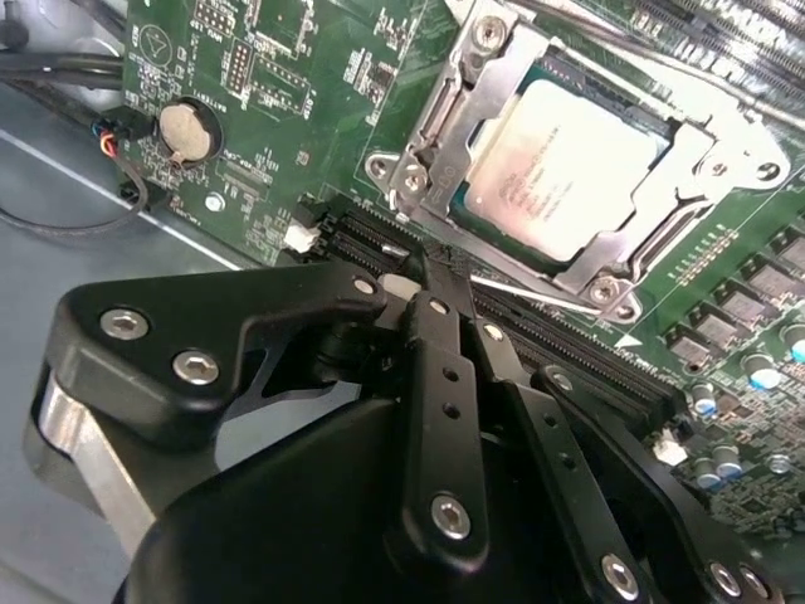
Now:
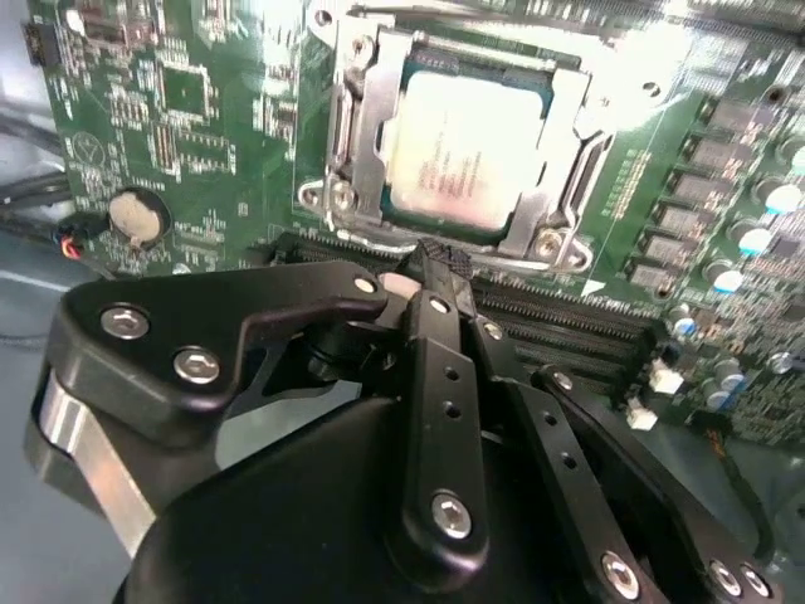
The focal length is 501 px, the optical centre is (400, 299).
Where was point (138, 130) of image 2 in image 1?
[217, 42]
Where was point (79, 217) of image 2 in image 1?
[125, 113]
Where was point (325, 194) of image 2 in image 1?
[395, 171]
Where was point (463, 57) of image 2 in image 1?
[592, 78]
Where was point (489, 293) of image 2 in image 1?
[526, 318]
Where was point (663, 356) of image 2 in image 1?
[677, 430]
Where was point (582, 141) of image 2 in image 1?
[680, 202]
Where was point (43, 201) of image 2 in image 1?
[85, 82]
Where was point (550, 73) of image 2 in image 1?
[676, 124]
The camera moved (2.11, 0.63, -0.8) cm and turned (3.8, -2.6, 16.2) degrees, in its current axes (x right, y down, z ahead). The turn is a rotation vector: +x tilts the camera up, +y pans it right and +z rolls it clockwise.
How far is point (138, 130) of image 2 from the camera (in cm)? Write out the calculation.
Same point in image 1: (217, 42)
Lens distortion: small
Without the rotation = (217, 42) rotated by (-3.8, 2.6, -16.2) degrees = (190, 141)
Parallax in x = 190 - 138 = 52 px
Pixels from centre = 190 - 400 = -210 px
Depth = (focal length * move right - pixels from centre * move ahead) / parallax = (501 * 2.11 - (-210) * (-0.8)) / 52 = (1057.11 - 168) / 52 = 889.11 / 52 = 17.1 cm
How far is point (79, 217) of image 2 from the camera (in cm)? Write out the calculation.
Same point in image 1: (125, 113)
Lens distortion: small
Without the rotation = (125, 113) rotated by (-3.8, 2.6, -16.2) degrees = (124, 230)
Parallax in x = 124 - 79 = 45 px
Pixels from centre = 124 - 400 = -276 px
Depth = (focal length * move right - pixels from centre * move ahead) / parallax = (501 * 2.11 - (-276) * (-0.8)) / 45 = (1057.11 - 220.8) / 45 = 836.31 / 45 = 18.6 cm
